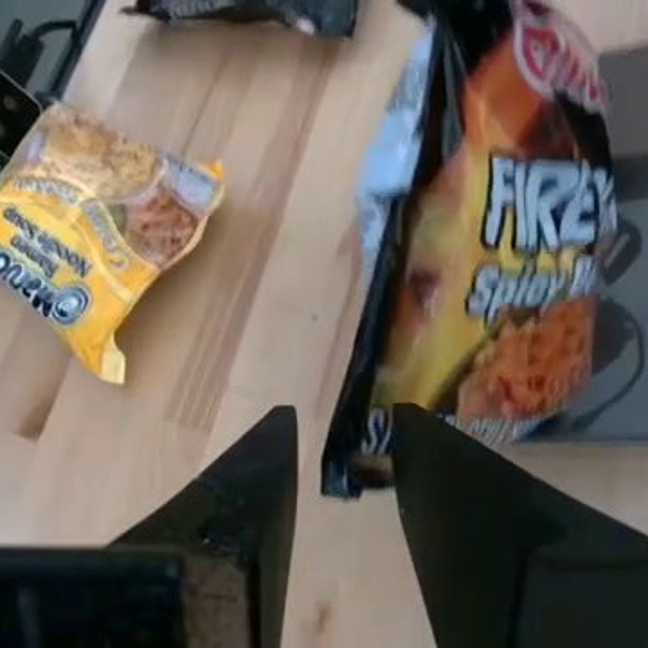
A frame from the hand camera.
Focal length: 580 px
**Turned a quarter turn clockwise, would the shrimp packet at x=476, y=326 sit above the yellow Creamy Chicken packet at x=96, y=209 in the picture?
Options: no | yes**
no

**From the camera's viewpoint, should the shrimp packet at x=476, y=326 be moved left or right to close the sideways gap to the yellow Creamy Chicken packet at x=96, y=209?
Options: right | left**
left

